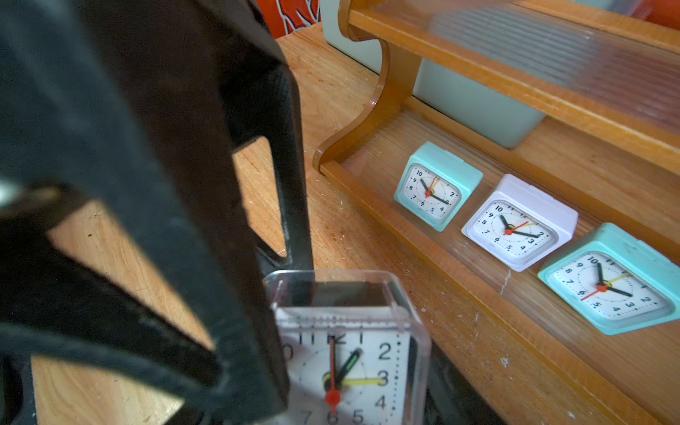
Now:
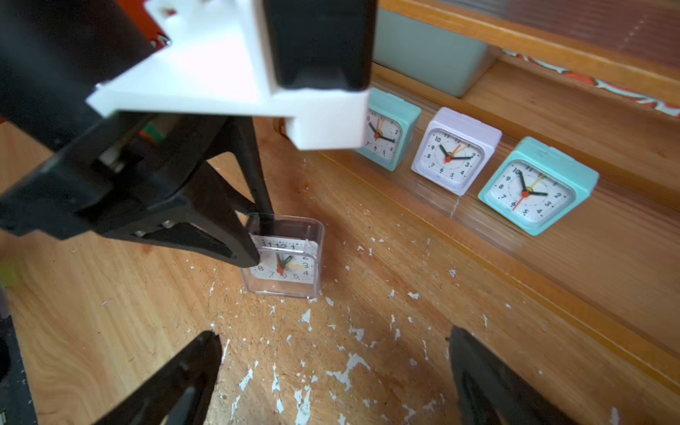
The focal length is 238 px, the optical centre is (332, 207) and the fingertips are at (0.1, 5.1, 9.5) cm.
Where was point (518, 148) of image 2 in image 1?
[600, 238]
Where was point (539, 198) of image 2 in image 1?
[619, 296]
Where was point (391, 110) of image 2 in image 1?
[450, 172]
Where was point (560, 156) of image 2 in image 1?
[652, 255]
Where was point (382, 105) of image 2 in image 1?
[439, 165]
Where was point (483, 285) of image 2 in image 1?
[540, 383]
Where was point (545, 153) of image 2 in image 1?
[633, 249]
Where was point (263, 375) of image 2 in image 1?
out of view
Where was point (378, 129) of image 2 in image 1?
[431, 187]
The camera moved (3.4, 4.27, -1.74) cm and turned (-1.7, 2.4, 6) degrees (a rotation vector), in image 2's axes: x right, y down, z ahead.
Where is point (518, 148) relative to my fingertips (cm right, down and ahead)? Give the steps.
In image 1: (600, 238)
Lens distortion: small
Without the rotation = (600, 238) rotated by (1.7, -2.4, -6) degrees = (579, 203)
Shift in x = 579 - 518 = 61 px
Pixels from centre = 579 - 332 = 247 px
Depth = (focal length * move right - pixels from centre * move ahead) / shift = (238 * 3.4 - 247 * (-1.74)) / 61 = (809.2 - (-429.78)) / 61 = 1238.98 / 61 = 20.3 cm
Right of the camera ≈ 15.9 cm
Down from the camera ≈ -4.6 cm
From the fingertips = (right, down, depth) - fingertips = (15.9, -4.6, 20.3) - (0.1, 5.1, 9.5) = (15.8, -9.7, 10.8) cm
Is that point where the fingertips would close? no
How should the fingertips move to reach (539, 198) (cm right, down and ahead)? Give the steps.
In image 1: (619, 296)
Lens distortion: small
Without the rotation = (619, 296) rotated by (1.7, -2.4, -6) degrees = (600, 256)
Shift in x = 600 - 539 = 61 px
Pixels from centre = 600 - 332 = 268 px
Depth = (focal length * move right - pixels from centre * move ahead) / shift = (238 * 3.4 - 268 * (-1.74)) / 61 = (809.2 - (-466.32)) / 61 = 1275.52 / 61 = 20.9 cm
Right of the camera = (x - centre x) * depth / focal length = (539 - 332) * 20.9 / 238 = 18.2 cm
Down from the camera = (y - centre y) * depth / focal length = (198 - 207) * 20.9 / 238 = -0.8 cm
From the fingertips = (right, down, depth) - fingertips = (18.2, -0.8, 20.9) - (0.1, 5.1, 9.5) = (18.1, -5.9, 11.4) cm
Is that point where the fingertips would close? no
